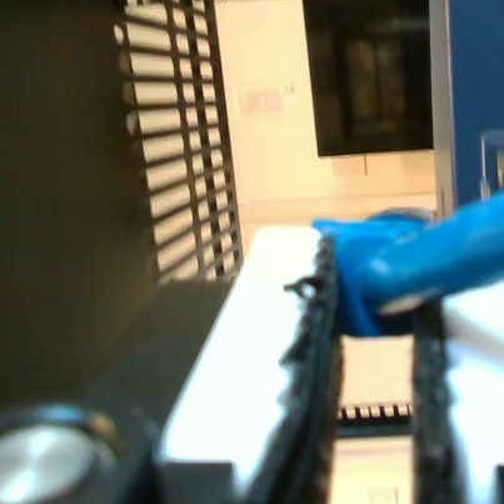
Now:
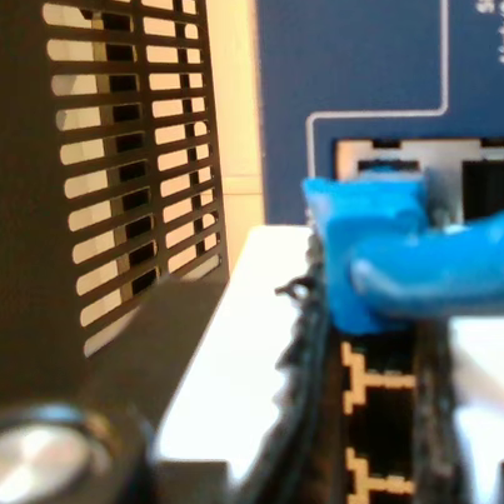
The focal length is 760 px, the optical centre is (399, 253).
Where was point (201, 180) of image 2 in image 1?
[222, 205]
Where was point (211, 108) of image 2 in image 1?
[226, 138]
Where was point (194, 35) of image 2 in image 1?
[209, 73]
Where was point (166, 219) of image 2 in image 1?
[202, 239]
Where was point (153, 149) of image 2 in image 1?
[191, 178]
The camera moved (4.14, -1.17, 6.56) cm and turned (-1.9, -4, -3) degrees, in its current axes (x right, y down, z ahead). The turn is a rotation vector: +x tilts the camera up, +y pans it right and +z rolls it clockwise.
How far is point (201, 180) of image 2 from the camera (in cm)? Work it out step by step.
Same point in image 1: (222, 205)
Lens distortion: small
Without the rotation = (222, 205) rotated by (1.9, 4, 3) degrees = (280, 173)
Disparity in x = 280 - 201 = 79 px
Pixels from centre = 280 - 399 = -119 px
Depth = (focal length × move right - pixels from centre × move ahead) / disparity = (760 × 4.14 - (-119) × 6.56) / 79 = (3146.4 - (-780.64)) / 79 = 3927.04 / 79 = 49.7 cm
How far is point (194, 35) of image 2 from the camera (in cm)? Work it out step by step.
Same point in image 1: (209, 73)
Lens distortion: small
Without the rotation = (209, 73) rotated by (1.9, 4, 3) degrees = (273, 41)
Disparity in x = 273 - 194 = 79 px
Pixels from centre = 273 - 399 = -126 px
Depth = (focal length × move right - pixels from centre × move ahead) / disparity = (760 × 4.14 - (-126) × 6.56) / 79 = (3146.4 - (-826.56)) / 79 = 3972.96 / 79 = 50.3 cm
